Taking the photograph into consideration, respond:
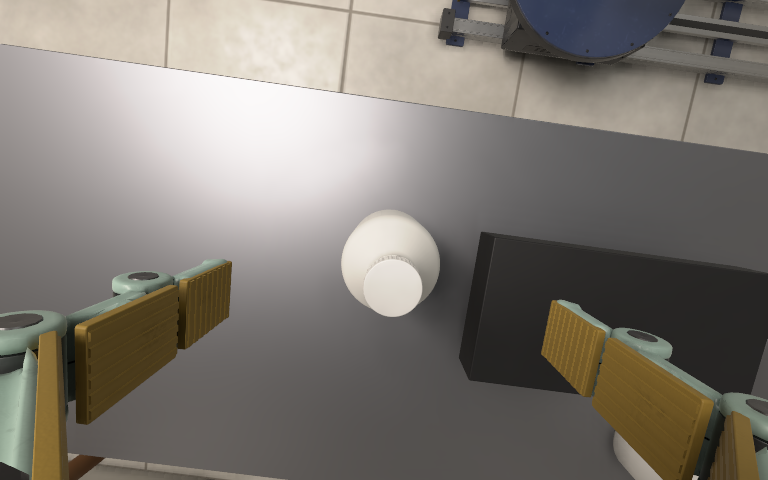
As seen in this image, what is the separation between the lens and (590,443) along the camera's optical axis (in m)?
0.553

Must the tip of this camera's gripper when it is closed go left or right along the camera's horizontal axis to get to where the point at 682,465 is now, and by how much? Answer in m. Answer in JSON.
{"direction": "right", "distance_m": 0.088}

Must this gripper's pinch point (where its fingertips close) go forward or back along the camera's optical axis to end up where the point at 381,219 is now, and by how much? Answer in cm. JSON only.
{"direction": "forward", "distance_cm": 17.5}

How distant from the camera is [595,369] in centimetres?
15.6

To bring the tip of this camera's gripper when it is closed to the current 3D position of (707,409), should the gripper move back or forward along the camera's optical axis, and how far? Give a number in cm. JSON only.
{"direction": "back", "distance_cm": 9.3}

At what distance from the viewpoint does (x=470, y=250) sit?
0.510 meters

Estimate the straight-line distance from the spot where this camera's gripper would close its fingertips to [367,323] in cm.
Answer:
34.1

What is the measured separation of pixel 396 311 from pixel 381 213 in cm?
15.6

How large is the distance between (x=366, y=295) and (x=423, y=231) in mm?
113

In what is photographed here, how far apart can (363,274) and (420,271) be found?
5.6 centimetres

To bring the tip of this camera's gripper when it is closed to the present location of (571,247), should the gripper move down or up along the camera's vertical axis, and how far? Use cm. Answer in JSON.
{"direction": "up", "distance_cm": 2.9}

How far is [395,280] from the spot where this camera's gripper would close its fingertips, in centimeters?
9.5

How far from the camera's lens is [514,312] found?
41.9 cm

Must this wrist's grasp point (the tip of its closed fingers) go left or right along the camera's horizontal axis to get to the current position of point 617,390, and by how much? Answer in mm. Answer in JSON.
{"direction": "right", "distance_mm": 89}

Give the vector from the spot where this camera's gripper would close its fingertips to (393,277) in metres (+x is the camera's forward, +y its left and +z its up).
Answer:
(0.094, -0.005, 0.007)

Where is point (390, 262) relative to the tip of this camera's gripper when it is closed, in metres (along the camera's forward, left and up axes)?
(0.092, -0.002, 0.019)

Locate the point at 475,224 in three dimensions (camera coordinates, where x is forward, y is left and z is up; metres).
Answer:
(0.505, -0.132, 0.022)

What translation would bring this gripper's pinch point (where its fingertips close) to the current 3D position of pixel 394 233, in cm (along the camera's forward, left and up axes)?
(15.6, -0.8, 4.4)

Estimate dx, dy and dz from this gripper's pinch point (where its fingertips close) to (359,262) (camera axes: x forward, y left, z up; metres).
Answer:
(0.153, 0.027, 0.015)

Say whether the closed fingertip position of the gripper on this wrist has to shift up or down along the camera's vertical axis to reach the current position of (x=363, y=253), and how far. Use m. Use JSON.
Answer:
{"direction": "up", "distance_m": 0.024}
